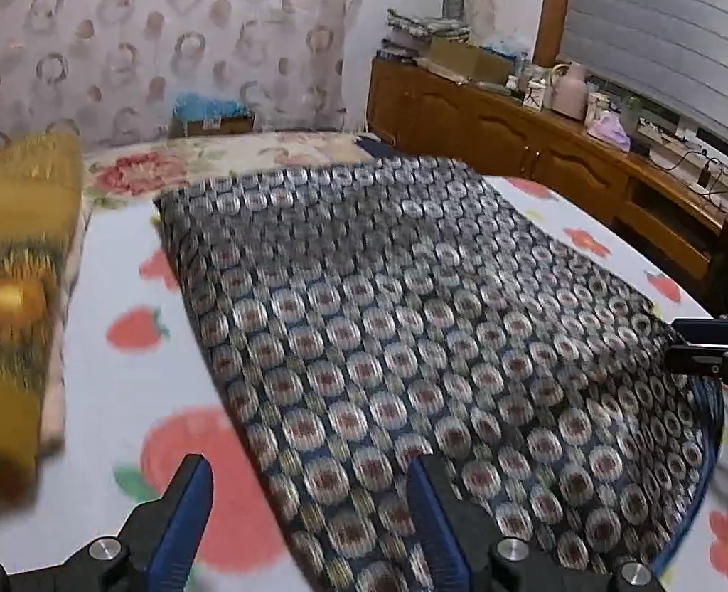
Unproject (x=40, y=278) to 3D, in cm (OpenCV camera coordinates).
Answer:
(-15.9, -1.4, 17.7)

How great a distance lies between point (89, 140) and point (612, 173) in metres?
2.103

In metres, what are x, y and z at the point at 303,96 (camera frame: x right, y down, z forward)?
(-0.273, -1.017, 2.055)

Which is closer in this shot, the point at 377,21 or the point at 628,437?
the point at 628,437

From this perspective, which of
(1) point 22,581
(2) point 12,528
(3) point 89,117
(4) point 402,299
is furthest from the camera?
(3) point 89,117

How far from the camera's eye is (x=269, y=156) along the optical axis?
125.2 centimetres

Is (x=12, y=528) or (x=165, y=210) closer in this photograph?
(x=12, y=528)

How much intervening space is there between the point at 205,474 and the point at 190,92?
2100mm

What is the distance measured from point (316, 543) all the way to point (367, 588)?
2.5 centimetres

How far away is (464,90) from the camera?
1.704 metres

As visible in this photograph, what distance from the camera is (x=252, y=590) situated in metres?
0.125

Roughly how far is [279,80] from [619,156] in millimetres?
1541

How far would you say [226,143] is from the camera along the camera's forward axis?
1.322 meters

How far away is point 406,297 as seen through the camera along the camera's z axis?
0.251m

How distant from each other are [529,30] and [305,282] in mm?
2158

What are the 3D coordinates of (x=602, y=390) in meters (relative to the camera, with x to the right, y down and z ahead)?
(0.134, 0.047, 0.215)

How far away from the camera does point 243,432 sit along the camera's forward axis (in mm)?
179

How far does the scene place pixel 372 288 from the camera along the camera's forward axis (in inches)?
9.95

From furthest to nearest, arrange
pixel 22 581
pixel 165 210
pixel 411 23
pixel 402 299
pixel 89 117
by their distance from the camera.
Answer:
pixel 411 23 → pixel 89 117 → pixel 165 210 → pixel 402 299 → pixel 22 581

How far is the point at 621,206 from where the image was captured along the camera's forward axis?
124.2 cm

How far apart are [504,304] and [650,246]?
1318mm

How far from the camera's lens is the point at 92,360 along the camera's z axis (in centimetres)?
19.6

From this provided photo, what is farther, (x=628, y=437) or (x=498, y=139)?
(x=498, y=139)
